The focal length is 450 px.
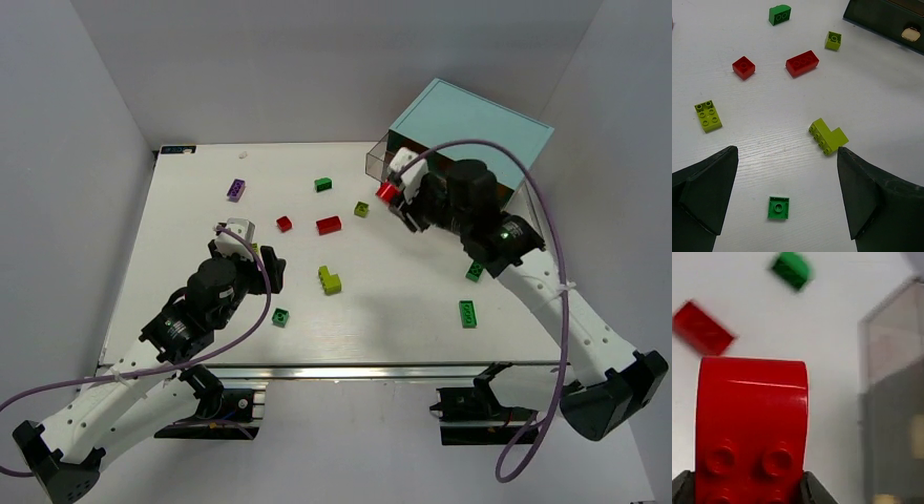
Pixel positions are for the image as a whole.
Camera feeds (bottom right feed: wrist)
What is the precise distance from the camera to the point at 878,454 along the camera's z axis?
319 mm

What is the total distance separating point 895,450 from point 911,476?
0.03m

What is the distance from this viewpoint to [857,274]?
23.62 inches

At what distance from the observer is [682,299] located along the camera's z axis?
48.7 cm

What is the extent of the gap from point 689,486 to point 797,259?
1.434 ft

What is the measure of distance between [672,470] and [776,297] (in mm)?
237

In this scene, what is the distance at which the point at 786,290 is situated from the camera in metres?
0.55

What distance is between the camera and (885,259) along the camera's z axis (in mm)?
630

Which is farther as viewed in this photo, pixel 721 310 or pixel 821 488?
pixel 721 310

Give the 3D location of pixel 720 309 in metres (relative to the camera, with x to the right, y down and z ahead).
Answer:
(-0.087, -0.075, 0.501)

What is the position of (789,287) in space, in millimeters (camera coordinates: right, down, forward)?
(-11, -107, 549)

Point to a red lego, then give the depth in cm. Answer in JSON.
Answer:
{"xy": [752, 426], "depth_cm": 12.9}

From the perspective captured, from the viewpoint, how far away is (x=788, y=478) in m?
0.13

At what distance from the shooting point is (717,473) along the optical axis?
0.13m

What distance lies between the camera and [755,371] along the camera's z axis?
0.13 m

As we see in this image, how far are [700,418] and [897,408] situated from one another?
0.20 m

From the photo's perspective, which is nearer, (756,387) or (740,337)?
(756,387)

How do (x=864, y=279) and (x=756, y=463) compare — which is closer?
(x=756, y=463)
